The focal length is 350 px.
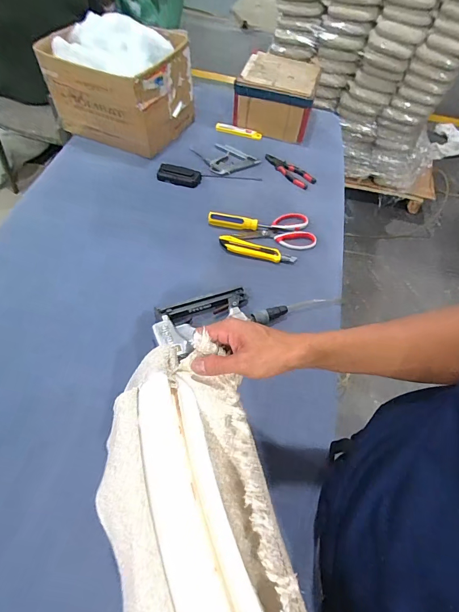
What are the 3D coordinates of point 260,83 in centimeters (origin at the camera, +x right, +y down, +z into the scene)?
(8.5, -60.2, 96.9)

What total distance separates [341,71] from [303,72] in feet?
2.645

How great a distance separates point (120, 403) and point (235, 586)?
0.220m

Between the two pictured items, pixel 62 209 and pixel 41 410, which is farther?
pixel 62 209

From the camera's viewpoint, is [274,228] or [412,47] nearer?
[274,228]

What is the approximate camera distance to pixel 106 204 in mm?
829

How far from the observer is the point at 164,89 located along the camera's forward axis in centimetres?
88.1

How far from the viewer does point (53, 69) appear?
33.92 inches

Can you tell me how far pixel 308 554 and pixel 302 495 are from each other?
2.94 inches

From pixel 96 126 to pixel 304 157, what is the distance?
0.562m

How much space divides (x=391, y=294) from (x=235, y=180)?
1087 mm

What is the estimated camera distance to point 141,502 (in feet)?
1.162

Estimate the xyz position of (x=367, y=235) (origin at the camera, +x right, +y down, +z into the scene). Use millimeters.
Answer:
(758, -382, 1912)

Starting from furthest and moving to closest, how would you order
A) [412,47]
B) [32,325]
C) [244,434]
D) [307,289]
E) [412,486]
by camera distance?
1. [412,47]
2. [307,289]
3. [32,325]
4. [244,434]
5. [412,486]

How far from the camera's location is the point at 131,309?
26.88 inches

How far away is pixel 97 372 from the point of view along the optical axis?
0.595 m

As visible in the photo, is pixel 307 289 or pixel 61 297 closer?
pixel 61 297

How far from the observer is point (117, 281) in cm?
71.1

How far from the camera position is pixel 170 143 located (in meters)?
0.991

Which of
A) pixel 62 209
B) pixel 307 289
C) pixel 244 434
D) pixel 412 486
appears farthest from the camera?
pixel 62 209

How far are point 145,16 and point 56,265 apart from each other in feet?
6.928

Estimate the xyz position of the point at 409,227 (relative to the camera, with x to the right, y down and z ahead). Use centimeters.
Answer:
(100.9, -43.3, 194.3)

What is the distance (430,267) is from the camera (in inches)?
70.38
